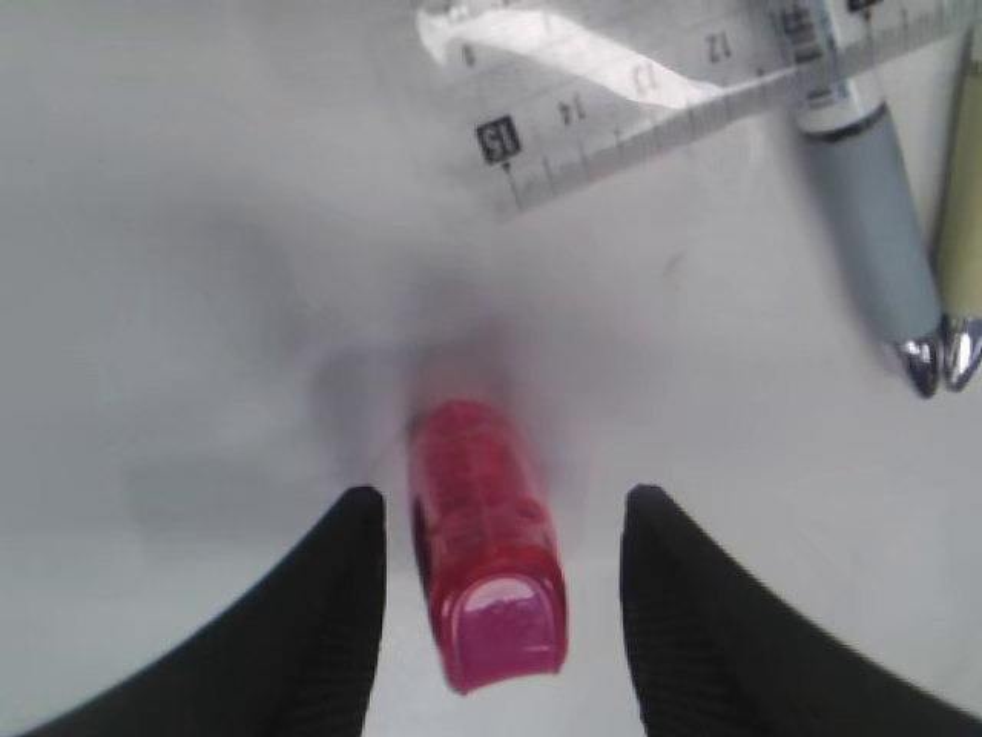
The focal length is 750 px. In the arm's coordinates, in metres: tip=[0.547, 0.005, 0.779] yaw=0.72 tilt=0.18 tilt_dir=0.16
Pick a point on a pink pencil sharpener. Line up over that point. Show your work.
Pink pencil sharpener: pixel (482, 536)
Spot straight below the gripper: (506, 542)
Offset right in the image ≈ -0.006 m
Offset up in the image ≈ 0.014 m
Image right, in the arm's axes = (cos(yaw), sin(yaw)) = (cos(0.72), sin(0.72)) = (0.752, 0.659)
Image up, in the arm's axes = (-sin(yaw), cos(yaw)) = (-0.659, 0.752)
Move = offset right × image right + offset up × image up = -0.006 × (0.752, 0.659) + 0.014 × (-0.659, 0.752) = (-0.014, 0.007) m
New position = tip + move = (0.547, 0.005) + (-0.014, 0.007) = (0.533, 0.012) m
Length of the move = √((-0.014)² + 0.007²) = 0.016 m
Lined up before moving (within 0.02 m)? 0.016 < 0.02, so yes
